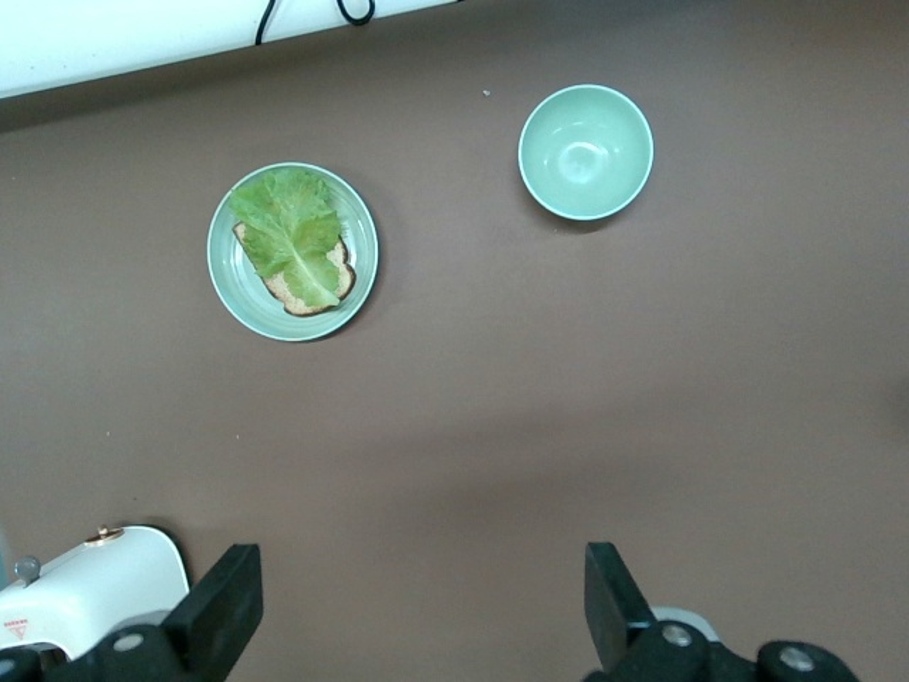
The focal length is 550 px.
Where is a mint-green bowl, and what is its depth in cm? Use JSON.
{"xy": [585, 148], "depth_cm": 59.1}
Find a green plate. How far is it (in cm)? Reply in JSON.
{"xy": [242, 290], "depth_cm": 64.1}
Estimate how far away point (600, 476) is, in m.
0.63
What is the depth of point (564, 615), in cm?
64.5
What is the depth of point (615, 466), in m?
0.63
